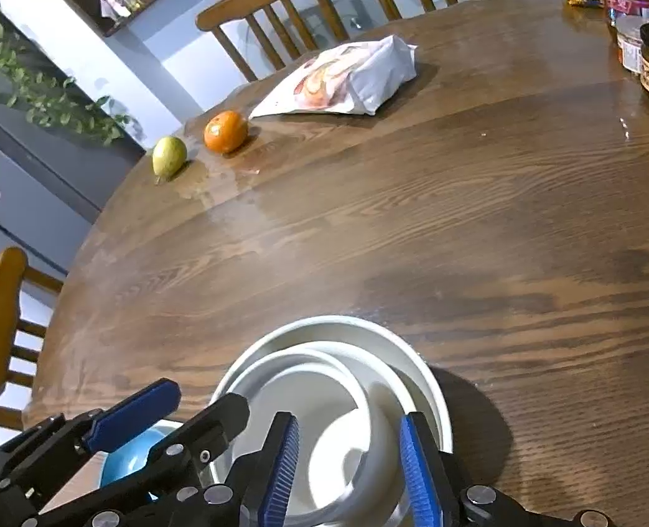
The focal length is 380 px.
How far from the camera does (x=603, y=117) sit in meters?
0.254

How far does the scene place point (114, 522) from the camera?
6.1cm

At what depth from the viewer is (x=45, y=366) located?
0.508 metres

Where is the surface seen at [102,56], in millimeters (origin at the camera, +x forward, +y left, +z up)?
(1117, 831, 812)

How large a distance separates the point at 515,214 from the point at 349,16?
1.317 m

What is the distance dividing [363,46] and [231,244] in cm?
27.8

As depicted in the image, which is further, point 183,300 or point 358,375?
point 183,300

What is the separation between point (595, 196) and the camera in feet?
0.728

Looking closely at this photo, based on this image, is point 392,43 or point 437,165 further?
point 392,43

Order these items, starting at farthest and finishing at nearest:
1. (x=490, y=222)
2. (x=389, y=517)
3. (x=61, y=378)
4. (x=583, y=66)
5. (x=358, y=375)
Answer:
1. (x=61, y=378)
2. (x=583, y=66)
3. (x=490, y=222)
4. (x=358, y=375)
5. (x=389, y=517)

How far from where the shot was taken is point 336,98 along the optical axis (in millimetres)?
380

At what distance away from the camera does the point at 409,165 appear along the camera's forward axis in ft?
1.060

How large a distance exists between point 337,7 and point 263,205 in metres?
1.195

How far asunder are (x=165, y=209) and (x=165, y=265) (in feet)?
0.417

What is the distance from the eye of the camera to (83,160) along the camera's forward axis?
48.47 inches

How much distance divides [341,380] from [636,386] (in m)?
0.162

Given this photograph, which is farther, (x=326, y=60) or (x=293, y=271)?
(x=326, y=60)

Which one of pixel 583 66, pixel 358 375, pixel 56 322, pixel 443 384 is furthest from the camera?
pixel 56 322

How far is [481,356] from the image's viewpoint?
20.4 centimetres

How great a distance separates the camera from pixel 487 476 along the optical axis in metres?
0.164

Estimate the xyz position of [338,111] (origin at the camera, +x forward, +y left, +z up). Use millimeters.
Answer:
(382, -12, 161)

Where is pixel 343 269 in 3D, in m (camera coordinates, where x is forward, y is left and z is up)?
(0.292, -0.014, -0.005)

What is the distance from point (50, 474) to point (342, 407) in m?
0.147
